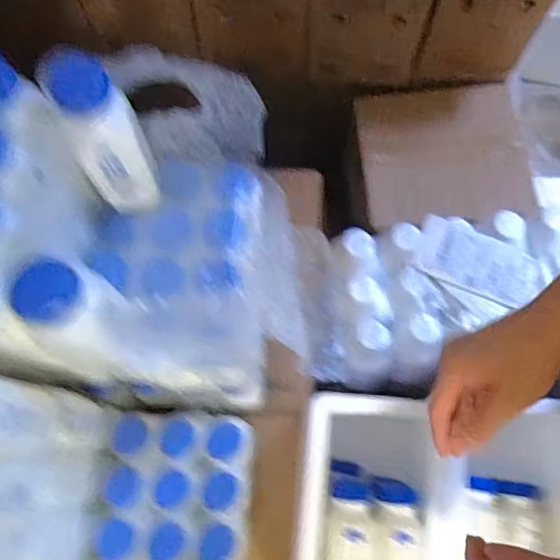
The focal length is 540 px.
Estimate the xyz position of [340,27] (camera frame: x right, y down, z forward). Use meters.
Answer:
(0.088, -0.367, 0.789)

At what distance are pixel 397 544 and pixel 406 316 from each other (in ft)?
0.91

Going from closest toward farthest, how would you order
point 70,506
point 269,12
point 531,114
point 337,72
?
point 70,506, point 269,12, point 337,72, point 531,114

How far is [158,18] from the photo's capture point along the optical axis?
2.590ft

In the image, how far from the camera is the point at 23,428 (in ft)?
1.22

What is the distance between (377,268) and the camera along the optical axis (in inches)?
28.52

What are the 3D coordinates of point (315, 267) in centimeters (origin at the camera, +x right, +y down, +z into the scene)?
(4.2, -1.5, 64.6)

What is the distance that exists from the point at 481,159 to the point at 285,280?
455 millimetres

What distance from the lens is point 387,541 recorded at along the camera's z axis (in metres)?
0.55

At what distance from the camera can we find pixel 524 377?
387 millimetres

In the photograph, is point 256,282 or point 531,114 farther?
point 531,114

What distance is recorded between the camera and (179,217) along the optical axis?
49.7 cm

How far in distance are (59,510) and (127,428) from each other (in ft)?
0.37

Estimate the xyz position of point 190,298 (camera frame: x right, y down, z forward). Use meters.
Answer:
(-0.079, 0.016, 0.484)

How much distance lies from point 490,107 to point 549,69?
498mm

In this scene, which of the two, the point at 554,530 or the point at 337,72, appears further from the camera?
the point at 337,72

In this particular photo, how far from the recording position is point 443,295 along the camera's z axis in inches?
27.82

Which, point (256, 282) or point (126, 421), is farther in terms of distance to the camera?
point (126, 421)

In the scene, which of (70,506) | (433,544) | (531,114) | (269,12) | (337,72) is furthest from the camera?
(531,114)

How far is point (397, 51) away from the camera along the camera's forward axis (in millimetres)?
826

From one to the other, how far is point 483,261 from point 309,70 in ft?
1.33

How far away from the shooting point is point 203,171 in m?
0.50

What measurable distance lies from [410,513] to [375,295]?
271 mm
